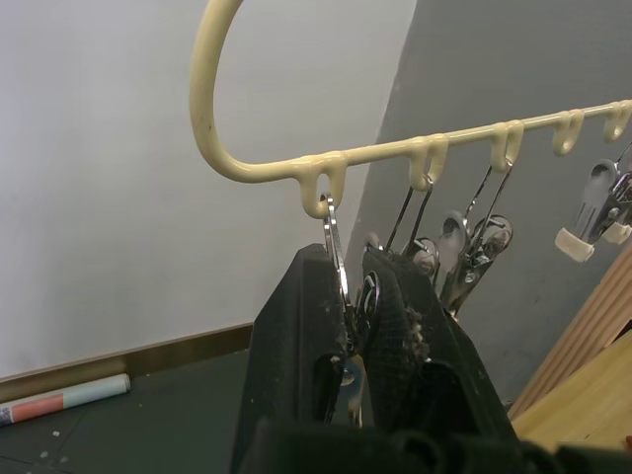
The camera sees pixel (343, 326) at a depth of 0.07 m.
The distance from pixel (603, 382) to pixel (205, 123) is 0.46 m.
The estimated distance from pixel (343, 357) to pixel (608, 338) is 0.55 m.
